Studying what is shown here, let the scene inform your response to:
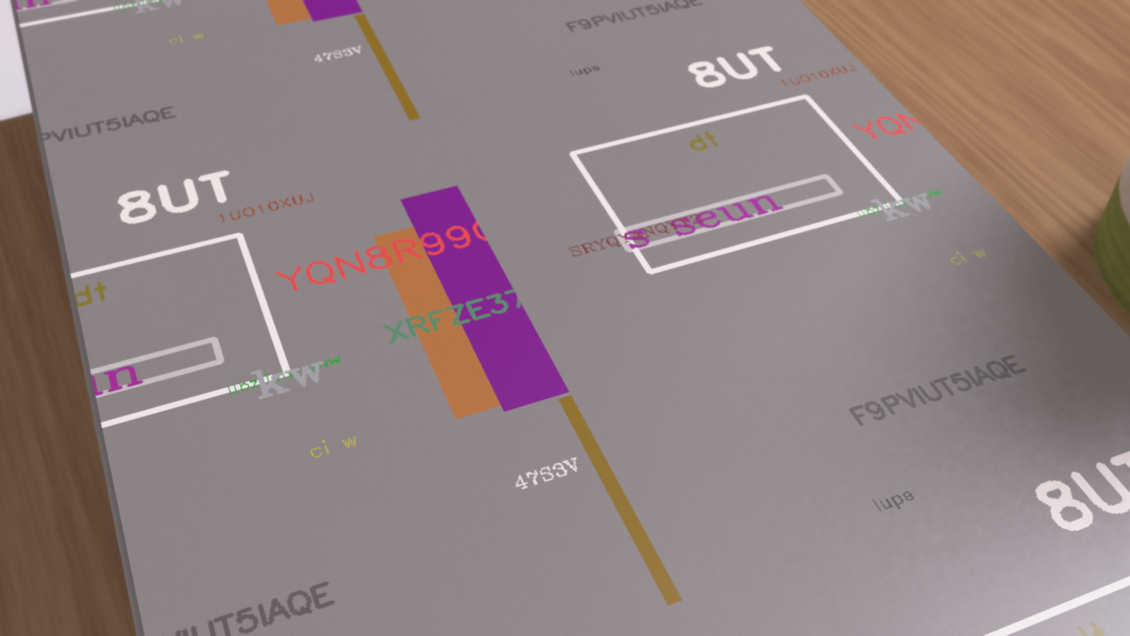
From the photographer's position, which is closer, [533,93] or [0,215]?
[533,93]

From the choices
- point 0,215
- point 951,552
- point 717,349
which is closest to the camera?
point 951,552

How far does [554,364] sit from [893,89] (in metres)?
0.146

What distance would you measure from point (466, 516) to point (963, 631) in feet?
0.213

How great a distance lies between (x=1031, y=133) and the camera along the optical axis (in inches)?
11.03

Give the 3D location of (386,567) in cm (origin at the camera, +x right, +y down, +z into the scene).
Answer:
(-2.3, 3.2, 15.9)

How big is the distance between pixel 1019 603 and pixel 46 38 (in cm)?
19.9

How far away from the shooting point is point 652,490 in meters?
0.168

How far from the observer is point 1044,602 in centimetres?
15.8

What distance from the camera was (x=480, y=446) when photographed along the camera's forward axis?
6.79 inches

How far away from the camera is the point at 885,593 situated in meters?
0.158

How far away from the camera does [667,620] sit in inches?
6.08

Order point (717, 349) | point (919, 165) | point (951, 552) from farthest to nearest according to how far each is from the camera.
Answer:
1. point (919, 165)
2. point (717, 349)
3. point (951, 552)

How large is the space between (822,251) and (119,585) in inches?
4.90

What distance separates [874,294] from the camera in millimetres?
195

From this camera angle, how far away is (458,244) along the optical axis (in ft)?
0.658

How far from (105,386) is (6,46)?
0.153 m

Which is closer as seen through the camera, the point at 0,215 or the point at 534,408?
the point at 534,408

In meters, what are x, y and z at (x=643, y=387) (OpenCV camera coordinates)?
(0.012, 0.010, 0.181)

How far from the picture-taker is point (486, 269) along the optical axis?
0.197 metres

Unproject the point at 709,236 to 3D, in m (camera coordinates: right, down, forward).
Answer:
(0.024, -0.014, 0.204)

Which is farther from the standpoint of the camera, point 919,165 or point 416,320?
point 919,165

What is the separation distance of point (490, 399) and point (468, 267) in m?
0.028
